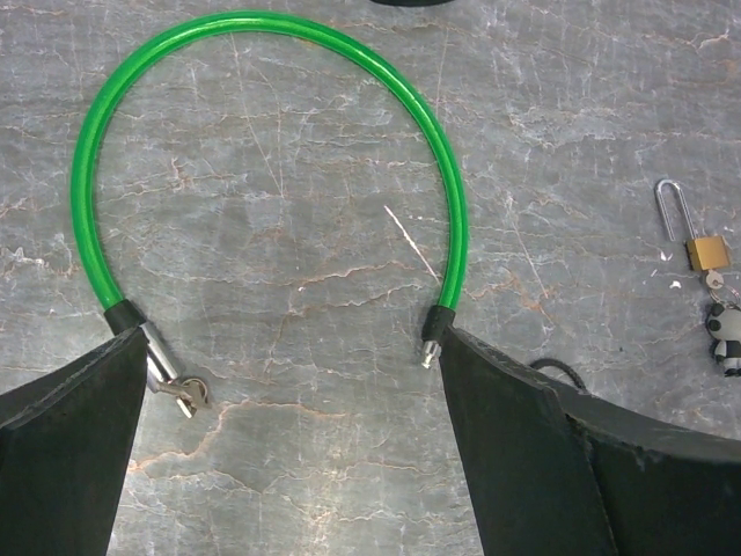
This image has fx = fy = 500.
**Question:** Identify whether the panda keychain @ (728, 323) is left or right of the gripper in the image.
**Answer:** Right

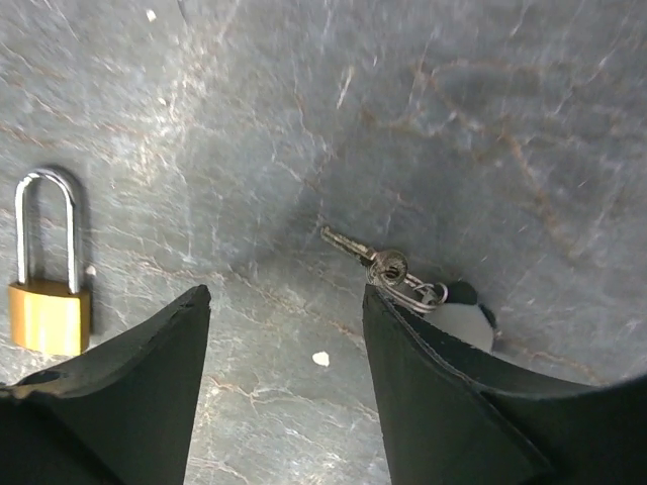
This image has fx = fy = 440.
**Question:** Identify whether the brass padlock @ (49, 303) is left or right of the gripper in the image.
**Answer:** Left

